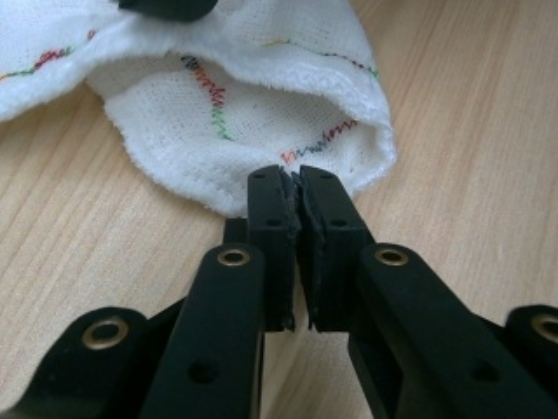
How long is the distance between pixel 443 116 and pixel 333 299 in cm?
8.9

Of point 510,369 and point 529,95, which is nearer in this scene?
point 510,369

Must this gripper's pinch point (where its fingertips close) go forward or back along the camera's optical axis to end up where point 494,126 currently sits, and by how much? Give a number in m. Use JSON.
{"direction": "forward", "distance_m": 0.018}

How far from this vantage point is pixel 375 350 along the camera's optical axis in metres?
0.066

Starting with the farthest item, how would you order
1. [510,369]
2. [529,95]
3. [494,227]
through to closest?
[529,95] > [494,227] > [510,369]

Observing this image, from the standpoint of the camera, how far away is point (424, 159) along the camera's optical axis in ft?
0.407

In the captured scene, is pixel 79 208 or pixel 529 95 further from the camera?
pixel 529 95

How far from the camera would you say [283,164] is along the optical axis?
104mm

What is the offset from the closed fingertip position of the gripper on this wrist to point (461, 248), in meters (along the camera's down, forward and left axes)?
(0.005, 0.000, -0.048)

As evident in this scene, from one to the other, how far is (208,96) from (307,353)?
75 mm

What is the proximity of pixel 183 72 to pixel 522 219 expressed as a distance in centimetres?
11.1

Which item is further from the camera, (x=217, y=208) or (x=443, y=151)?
(x=443, y=151)

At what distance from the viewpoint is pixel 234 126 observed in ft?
0.352

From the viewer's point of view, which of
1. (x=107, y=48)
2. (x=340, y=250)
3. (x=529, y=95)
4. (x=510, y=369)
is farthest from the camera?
(x=529, y=95)

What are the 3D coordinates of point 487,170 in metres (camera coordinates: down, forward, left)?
(-0.013, 0.124, -0.067)

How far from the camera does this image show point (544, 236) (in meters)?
0.116

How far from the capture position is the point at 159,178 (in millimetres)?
105

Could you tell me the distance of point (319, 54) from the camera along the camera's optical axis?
0.105m

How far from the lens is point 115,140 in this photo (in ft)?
0.392

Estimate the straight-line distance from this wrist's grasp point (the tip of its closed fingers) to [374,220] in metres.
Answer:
0.023

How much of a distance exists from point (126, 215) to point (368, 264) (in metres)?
0.077

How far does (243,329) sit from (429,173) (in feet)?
0.305

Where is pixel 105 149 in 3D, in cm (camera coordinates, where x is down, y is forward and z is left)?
(-1.9, 11.8, 5.6)

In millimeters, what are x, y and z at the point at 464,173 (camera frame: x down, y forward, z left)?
(-11, 123, -59)

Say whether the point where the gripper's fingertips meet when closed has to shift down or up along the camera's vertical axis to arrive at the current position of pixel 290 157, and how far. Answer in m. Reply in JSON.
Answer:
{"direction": "up", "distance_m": 0.021}

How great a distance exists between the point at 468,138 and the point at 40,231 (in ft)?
0.451

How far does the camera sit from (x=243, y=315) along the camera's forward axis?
5.3cm
